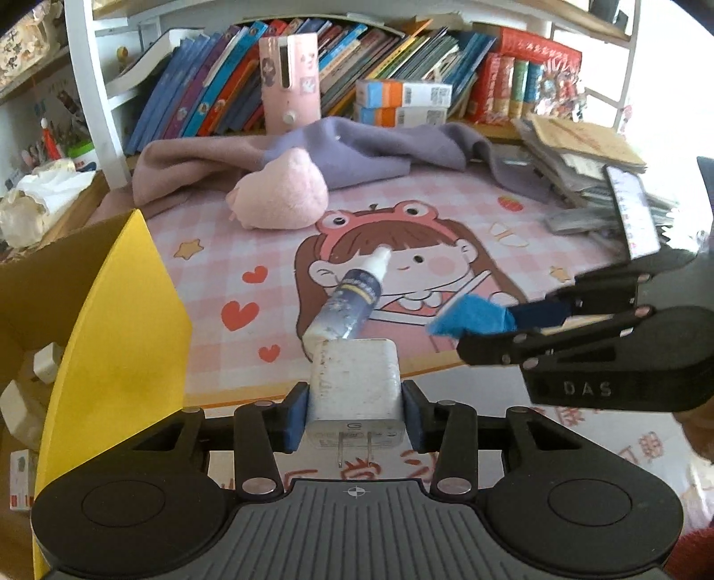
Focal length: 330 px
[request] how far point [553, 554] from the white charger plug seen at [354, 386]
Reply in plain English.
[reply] roughly 10.6 cm
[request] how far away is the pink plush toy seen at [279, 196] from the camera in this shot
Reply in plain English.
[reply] Estimated at 30.3 cm.
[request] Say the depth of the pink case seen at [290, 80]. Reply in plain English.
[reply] Its depth is about 36.1 cm.
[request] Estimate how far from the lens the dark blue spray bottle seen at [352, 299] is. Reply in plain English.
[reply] That's 23.9 cm.
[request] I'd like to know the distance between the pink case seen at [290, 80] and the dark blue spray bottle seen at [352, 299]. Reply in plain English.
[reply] Straight line: 33.1 cm.
